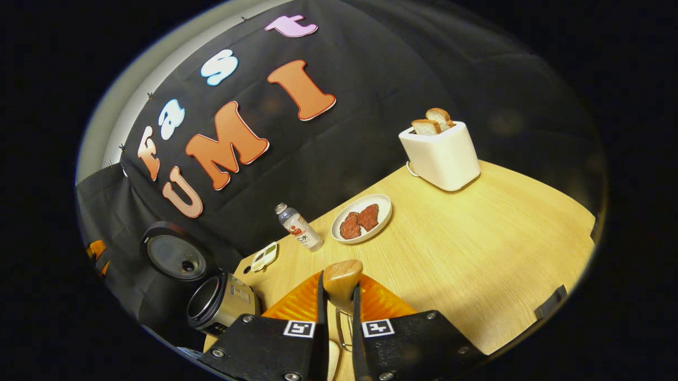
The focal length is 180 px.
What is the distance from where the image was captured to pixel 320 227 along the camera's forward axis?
0.655 metres

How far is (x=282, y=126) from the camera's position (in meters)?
0.640

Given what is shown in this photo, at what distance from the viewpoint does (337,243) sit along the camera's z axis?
50.0 centimetres

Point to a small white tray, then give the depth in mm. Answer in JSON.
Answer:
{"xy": [265, 256], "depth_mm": 672}

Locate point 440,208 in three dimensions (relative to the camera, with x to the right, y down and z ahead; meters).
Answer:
(0.236, 0.047, 0.368)

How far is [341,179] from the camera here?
2.433ft

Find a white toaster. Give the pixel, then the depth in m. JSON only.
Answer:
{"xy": [441, 154], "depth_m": 0.332}

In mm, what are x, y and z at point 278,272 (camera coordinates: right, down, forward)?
(-207, 317, 529)

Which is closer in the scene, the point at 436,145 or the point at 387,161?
the point at 436,145

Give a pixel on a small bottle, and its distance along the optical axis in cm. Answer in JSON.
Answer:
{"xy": [299, 227], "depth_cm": 50.3}

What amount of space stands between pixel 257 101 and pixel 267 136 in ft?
0.593

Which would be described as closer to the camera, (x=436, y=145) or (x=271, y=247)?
(x=436, y=145)

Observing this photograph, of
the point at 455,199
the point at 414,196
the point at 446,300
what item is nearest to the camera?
the point at 446,300

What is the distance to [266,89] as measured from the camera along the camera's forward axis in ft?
1.875

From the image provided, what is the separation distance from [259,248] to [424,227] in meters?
0.851

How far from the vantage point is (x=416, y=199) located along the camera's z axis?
45.8 cm

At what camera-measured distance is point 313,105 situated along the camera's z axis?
24.30 inches

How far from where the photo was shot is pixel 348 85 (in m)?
0.587

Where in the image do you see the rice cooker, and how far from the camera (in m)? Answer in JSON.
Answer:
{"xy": [218, 303], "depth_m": 0.249}

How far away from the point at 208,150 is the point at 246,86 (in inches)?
14.13

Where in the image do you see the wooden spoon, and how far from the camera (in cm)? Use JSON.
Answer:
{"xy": [342, 278], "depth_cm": 10.9}

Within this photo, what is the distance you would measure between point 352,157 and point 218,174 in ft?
1.982
